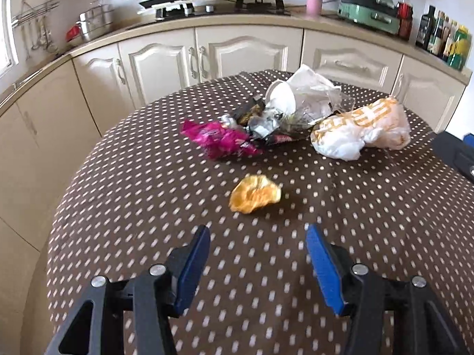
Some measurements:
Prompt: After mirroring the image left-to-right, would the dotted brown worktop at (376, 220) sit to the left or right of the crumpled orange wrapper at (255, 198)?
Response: left

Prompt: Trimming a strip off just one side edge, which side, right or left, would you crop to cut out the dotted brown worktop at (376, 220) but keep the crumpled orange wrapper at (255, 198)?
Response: right

